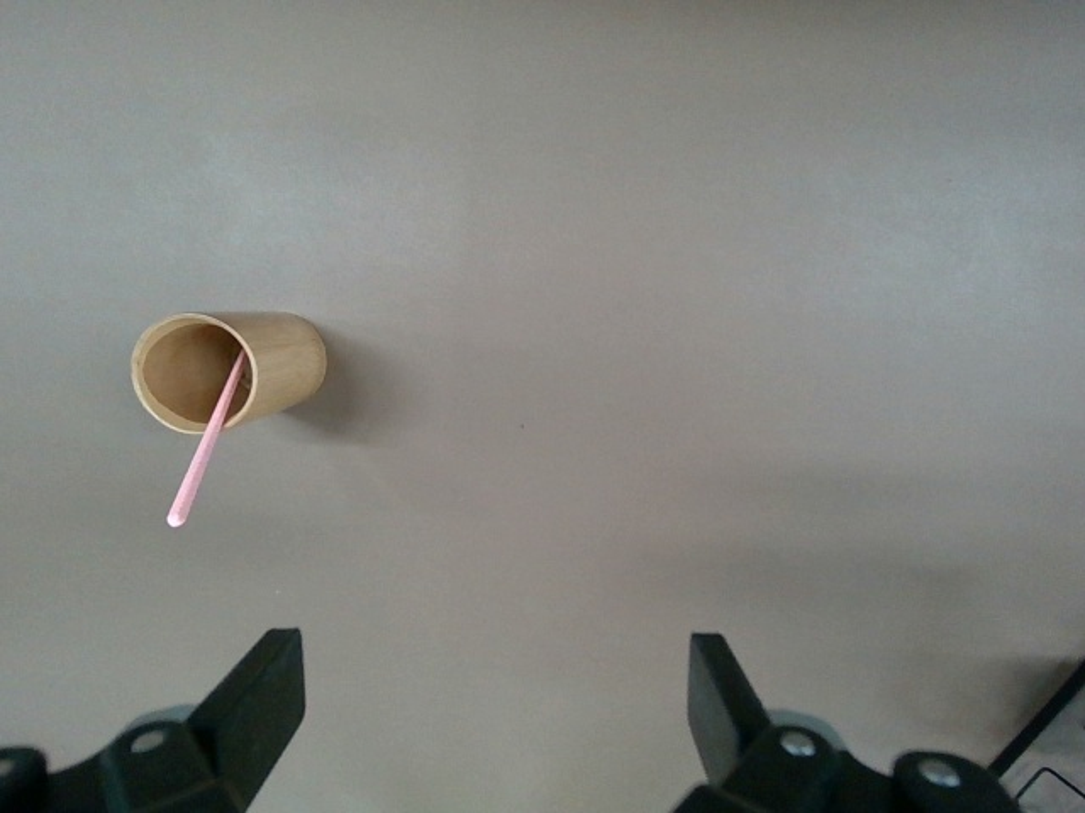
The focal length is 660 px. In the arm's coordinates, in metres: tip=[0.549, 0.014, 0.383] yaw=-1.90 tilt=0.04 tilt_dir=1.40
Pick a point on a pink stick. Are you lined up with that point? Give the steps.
Pink stick: pixel (187, 495)
Spot straight below the gripper: (547, 424)
Error right in the picture ≈ -0.196 m
Error up in the picture ≈ -0.011 m
Picture right, in the arm's axes = (cos(yaw), sin(yaw)) = (cos(-1.90), sin(-1.90)) = (-0.323, -0.946)
Picture up, in the arm's axes = (-sin(yaw), cos(yaw)) = (0.946, -0.323)
Move = error right × picture right + error up × picture up = -0.196 × (-0.323, -0.946) + (-0.011) × (0.946, -0.323) = (0.053, 0.189) m
Target = tip + move = (0.549, 0.014) + (0.053, 0.189) = (0.602, 0.203) m
Length of the move = √(0.053² + 0.189²) = 0.196 m
Lined up (within 0.02 m)? 0.196 ≥ 0.02, so no
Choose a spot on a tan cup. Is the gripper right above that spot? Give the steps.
Tan cup: pixel (187, 354)
Spot straight below the gripper: (547, 424)
Error right in the picture ≈ -0.259 m
Error up in the picture ≈ 0.064 m
Picture right, in the arm's axes = (cos(yaw), sin(yaw)) = (cos(-1.90), sin(-1.90)) = (-0.323, -0.946)
Picture up, in the arm's axes = (-sin(yaw), cos(yaw)) = (0.946, -0.323)
Move = error right × picture right + error up × picture up = -0.259 × (-0.323, -0.946) + 0.064 × (0.946, -0.323) = (0.144, 0.224) m
Target = tip + move = (0.549, 0.014) + (0.144, 0.224) = (0.693, 0.238) m
Length of the move = √(0.144² + 0.224²) = 0.266 m
Lined up (within 0.02 m)? 0.266 ≥ 0.02, so no
